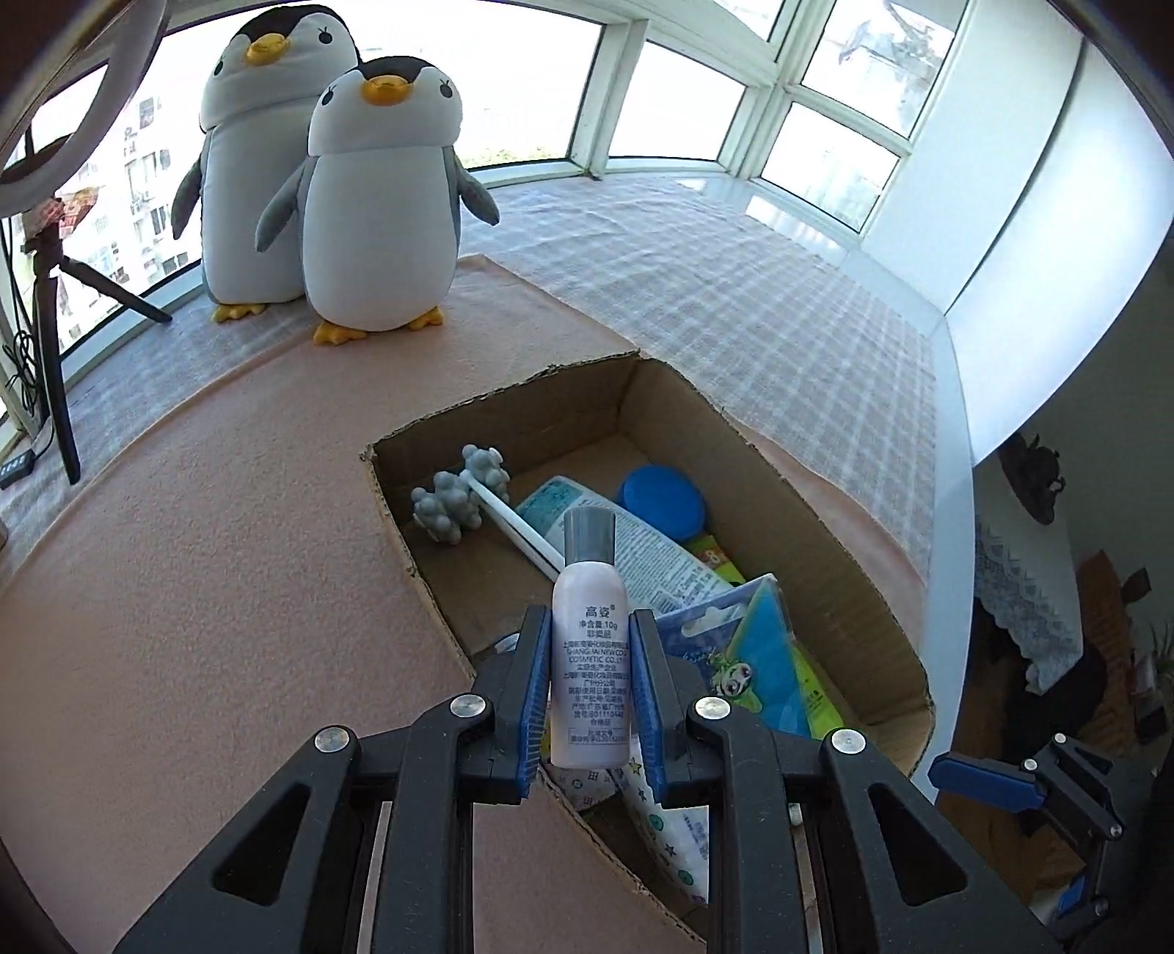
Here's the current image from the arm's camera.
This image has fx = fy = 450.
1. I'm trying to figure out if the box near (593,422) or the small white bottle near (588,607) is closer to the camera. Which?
the small white bottle
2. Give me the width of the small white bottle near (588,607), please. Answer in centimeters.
approximately 1.9 centimeters
